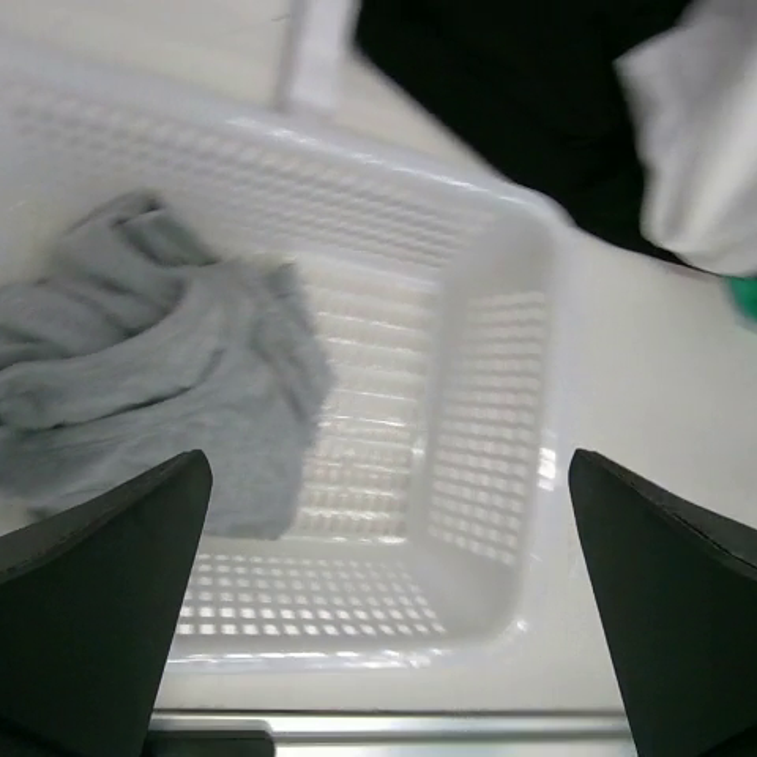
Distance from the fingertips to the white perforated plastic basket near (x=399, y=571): 26.6 centimetres.
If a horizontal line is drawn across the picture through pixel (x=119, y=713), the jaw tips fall above it.
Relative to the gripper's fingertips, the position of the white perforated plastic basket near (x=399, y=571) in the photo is lower.
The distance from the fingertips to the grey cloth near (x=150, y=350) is 17.6 centimetres.
